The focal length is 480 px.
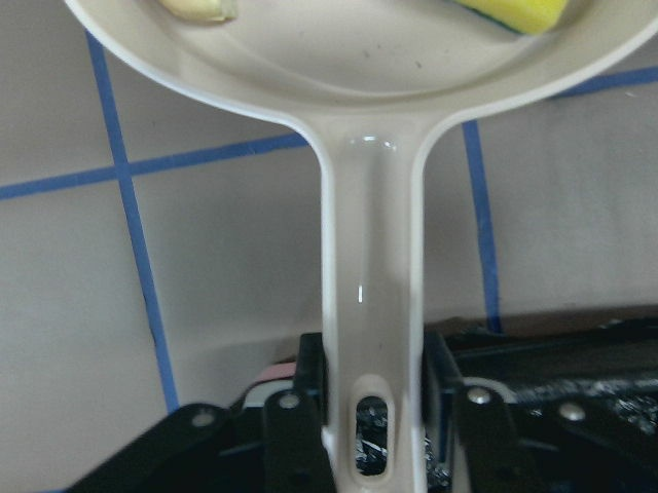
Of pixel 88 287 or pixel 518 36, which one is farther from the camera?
pixel 88 287

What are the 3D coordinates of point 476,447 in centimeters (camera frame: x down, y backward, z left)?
(3.7, -8.8, -2.5)

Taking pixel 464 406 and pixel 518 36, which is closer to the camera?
pixel 464 406

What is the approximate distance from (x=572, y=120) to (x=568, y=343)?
14.6 cm

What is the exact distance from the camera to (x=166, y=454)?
0.092m

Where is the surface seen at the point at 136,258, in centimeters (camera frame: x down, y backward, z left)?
(1.0, -34.8, 14.5)

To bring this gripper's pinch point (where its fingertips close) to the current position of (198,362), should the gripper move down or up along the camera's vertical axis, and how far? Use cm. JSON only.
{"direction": "down", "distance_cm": 4.7}

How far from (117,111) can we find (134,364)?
18.3cm

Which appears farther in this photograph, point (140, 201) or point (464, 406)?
point (140, 201)

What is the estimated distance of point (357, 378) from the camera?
0.149 m

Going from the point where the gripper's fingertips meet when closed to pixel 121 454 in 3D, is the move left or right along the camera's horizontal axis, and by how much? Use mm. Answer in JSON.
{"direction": "left", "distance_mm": 53}

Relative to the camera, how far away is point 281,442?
8.7 centimetres

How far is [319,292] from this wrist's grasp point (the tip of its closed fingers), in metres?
0.184

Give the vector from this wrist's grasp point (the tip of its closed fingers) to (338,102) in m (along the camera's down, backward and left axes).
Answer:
(-0.094, -0.028, 0.011)

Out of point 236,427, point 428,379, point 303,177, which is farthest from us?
point 303,177

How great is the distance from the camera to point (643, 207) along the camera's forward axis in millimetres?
322

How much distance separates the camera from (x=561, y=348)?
298 millimetres

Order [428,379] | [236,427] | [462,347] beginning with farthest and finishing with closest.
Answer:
[462,347]
[428,379]
[236,427]

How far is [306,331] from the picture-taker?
0.345 meters

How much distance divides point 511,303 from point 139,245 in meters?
0.267

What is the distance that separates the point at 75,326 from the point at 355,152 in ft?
0.989

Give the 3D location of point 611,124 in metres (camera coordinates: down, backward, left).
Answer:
(-0.080, -0.317, -0.181)

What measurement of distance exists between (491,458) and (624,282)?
0.983 ft

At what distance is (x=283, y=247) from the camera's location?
34.0 centimetres

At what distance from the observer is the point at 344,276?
148 mm

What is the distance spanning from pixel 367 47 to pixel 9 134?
0.292m

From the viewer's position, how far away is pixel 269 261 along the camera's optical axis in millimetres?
342
